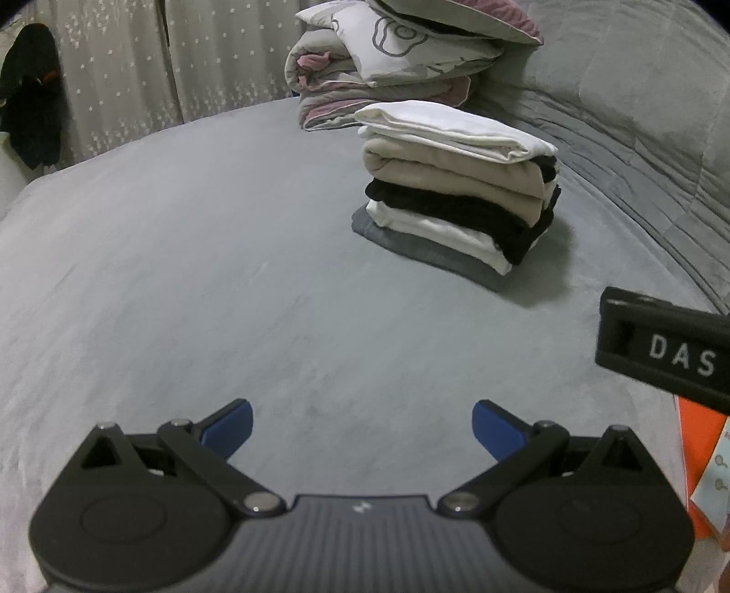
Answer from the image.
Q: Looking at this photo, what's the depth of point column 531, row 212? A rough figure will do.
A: That's 11 inches.
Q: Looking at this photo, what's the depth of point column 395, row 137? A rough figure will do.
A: That's 12 inches.
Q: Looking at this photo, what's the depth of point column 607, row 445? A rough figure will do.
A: That's 3 inches.
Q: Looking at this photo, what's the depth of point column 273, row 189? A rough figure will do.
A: That's 20 inches.
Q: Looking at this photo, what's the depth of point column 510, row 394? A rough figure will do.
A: That's 10 inches.
